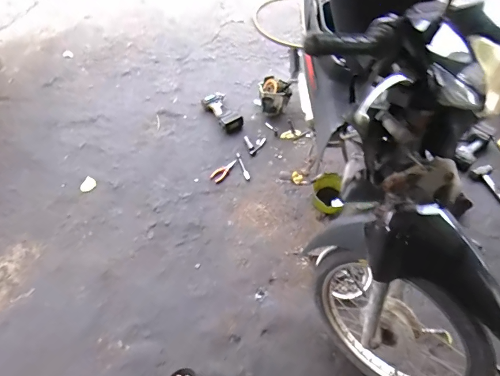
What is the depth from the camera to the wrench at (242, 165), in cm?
173.1
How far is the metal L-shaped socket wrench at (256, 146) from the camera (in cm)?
180.4
